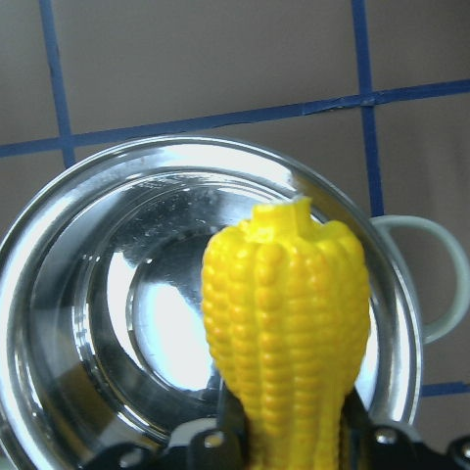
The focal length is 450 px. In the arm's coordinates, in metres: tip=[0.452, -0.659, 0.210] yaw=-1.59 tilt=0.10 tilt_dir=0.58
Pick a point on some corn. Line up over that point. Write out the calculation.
Corn: at (286, 291)
Spot straight below the gripper: (286, 400)
Error right in the picture ≈ 0.001 m
Error up in the picture ≈ 0.044 m
Picture right, in the arm's axes = (cos(yaw), sin(yaw)) = (cos(-1.59), sin(-1.59)) = (-0.019, -1.000)
Picture up, in the arm's axes = (-sin(yaw), cos(yaw)) = (1.000, -0.019)
Move = error right × picture right + error up × picture up = 0.001 × (-0.019, -1.000) + 0.044 × (1.000, -0.019) = (0.044, -0.002) m
New position = tip + move = (0.452, -0.659) + (0.044, -0.002) = (0.496, -0.661) m
Length of the move = √(0.044² + (-0.002)²) = 0.044 m
Already lined up (within 0.02 m)? 0.044 ≥ 0.02, so no
